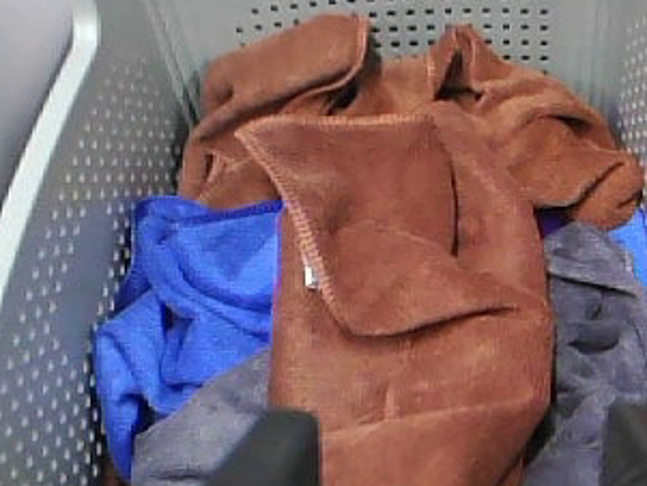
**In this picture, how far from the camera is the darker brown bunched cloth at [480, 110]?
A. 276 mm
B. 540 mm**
B

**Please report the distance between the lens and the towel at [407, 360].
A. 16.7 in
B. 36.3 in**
A

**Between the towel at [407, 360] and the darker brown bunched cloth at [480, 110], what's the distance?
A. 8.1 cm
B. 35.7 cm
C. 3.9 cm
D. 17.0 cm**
D

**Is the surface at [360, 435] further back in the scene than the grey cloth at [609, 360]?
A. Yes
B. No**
B

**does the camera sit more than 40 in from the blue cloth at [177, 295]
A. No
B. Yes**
A

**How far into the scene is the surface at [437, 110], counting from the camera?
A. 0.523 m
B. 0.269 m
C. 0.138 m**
A

